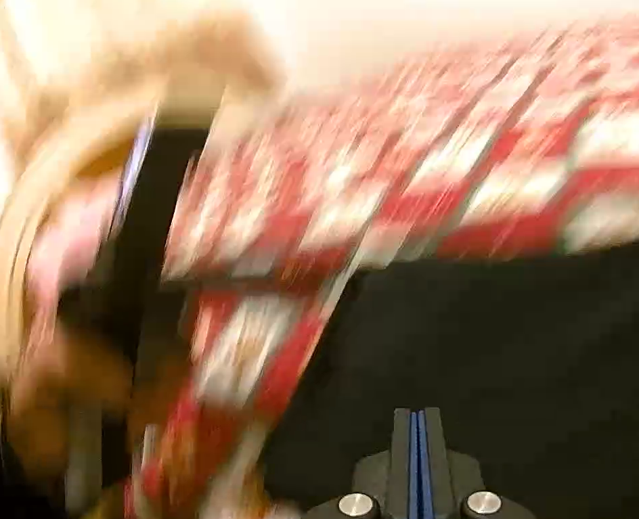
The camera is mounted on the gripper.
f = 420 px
the point at <200, 329>/the point at <124, 250> closer to camera	point at <124, 250>
the point at <514, 488>/the point at <156, 160> closer to camera	point at <514, 488>
the point at <263, 216>/the point at <484, 181> closer to camera	point at <484, 181>
camera depth of the point at <216, 413> (centimetres)	28.0
straight-line distance the point at <514, 488> to the point at <263, 216> (centimetres)	50.7
straight-line distance the point at <124, 250> to the point at <216, 413> (centimetres)	15.9
